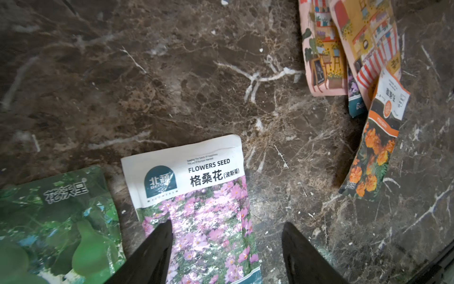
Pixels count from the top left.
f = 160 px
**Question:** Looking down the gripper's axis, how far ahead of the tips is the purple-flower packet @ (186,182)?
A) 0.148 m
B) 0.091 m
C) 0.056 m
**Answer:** C)

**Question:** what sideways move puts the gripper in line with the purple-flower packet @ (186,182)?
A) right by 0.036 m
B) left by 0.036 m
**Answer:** B)

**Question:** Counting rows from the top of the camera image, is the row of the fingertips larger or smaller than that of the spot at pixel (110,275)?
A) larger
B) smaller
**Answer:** B)

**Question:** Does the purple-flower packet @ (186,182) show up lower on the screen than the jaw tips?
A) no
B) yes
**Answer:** A)

